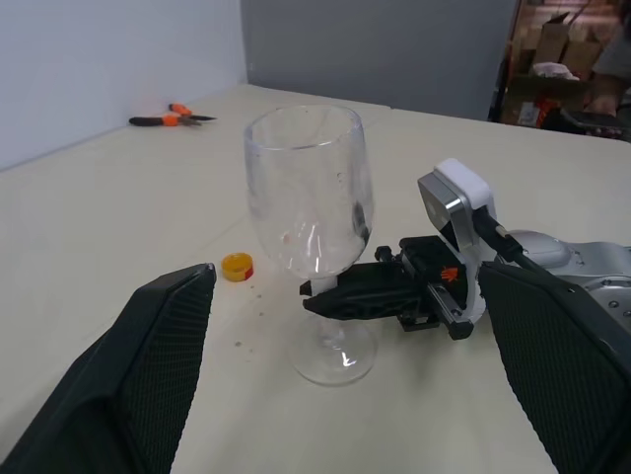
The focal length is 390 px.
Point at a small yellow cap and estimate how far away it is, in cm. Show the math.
Position in the image: (237, 268)
Edges: (221, 267), (252, 267)
Apparent size = 252 − 221 = 31 px
True size ≈ 2.9 cm
Depth = focal length × true size / apparent size = 390 × 2.9 / 31 = 36.5 cm
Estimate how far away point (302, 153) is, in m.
0.18
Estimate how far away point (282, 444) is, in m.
0.24
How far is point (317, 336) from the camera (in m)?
0.31
